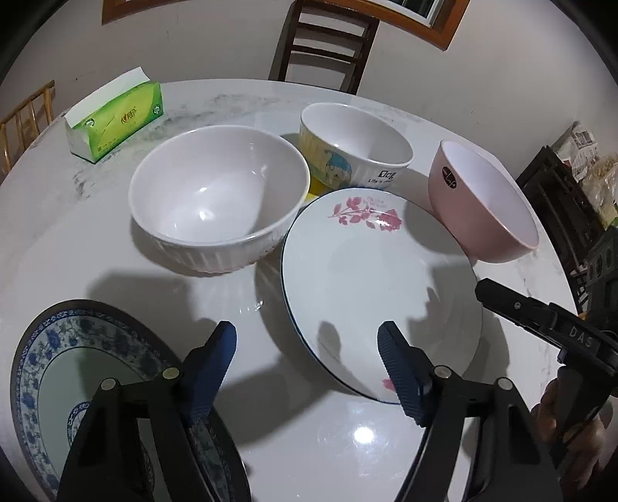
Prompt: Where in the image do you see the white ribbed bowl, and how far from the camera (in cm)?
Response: (216,204), 19 centimeters

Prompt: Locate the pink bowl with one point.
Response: (482,204)

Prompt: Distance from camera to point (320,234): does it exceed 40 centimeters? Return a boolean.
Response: false

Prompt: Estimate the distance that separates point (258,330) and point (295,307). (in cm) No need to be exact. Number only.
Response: 3

